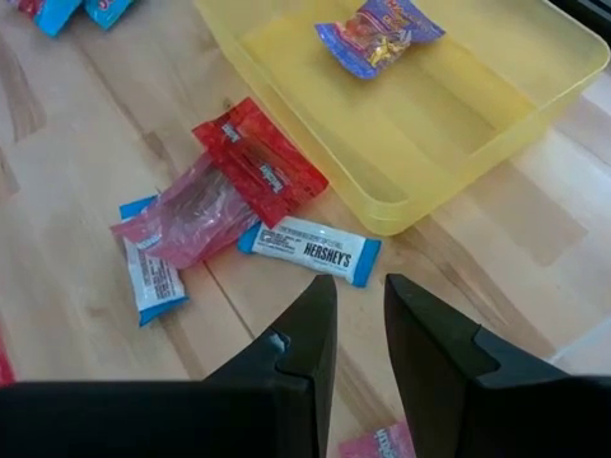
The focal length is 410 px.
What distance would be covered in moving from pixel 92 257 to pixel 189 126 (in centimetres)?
12.3

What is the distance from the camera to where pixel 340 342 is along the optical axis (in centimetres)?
25.6

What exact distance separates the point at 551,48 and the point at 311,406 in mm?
320

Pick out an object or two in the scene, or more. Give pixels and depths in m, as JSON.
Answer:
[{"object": "purple packet", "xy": [379, 31], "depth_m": 0.336}]

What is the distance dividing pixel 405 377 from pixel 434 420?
0.67 inches

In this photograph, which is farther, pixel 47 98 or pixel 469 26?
pixel 47 98

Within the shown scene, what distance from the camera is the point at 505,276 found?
258 millimetres

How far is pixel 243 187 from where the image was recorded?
293mm

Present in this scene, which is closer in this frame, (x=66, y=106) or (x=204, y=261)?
(x=204, y=261)

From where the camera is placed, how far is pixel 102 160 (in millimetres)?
337

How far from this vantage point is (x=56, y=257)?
30.6cm

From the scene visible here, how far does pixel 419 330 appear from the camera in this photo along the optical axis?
8.0cm

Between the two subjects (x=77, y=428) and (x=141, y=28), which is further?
(x=141, y=28)

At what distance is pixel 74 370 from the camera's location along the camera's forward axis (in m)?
0.27

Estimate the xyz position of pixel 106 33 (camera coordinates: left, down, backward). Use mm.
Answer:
(186, -183, -399)

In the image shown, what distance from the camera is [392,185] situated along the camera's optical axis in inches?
11.60

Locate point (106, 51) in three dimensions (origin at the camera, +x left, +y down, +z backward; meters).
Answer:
(0.182, -0.162, -0.389)

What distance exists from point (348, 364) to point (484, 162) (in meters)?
0.15
